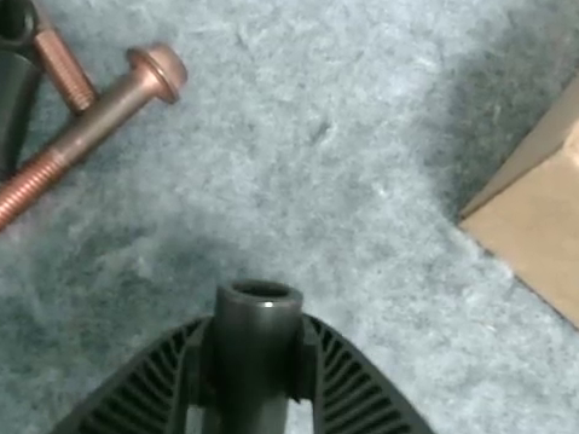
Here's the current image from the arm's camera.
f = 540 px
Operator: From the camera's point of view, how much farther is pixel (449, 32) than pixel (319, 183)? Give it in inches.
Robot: 1.2 in
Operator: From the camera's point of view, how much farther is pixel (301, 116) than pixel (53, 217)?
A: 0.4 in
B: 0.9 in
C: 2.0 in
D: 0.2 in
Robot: B
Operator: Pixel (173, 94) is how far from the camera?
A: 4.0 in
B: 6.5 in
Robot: B
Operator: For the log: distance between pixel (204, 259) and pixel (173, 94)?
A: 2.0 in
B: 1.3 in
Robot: A
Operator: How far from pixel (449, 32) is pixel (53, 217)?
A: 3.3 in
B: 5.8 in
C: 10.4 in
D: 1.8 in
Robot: B
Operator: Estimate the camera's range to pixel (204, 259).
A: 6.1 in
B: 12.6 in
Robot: A
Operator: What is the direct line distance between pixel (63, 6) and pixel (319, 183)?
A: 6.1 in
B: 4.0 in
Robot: B
